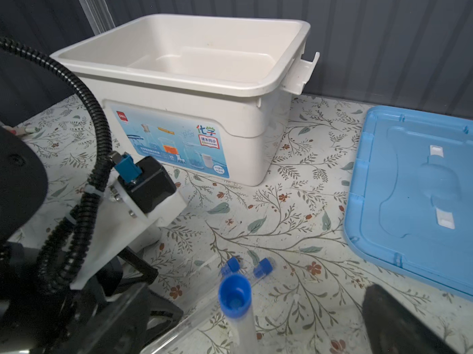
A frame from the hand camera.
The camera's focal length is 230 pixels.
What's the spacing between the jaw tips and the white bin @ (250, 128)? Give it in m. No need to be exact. 0.20 m in a straight line.
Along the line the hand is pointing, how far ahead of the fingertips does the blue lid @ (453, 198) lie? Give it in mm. Approx. 203 mm.
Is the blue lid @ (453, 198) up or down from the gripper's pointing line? You'd move down.
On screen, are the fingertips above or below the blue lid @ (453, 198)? In the picture, the fingertips are below the blue lid @ (453, 198).
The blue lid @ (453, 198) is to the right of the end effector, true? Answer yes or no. yes
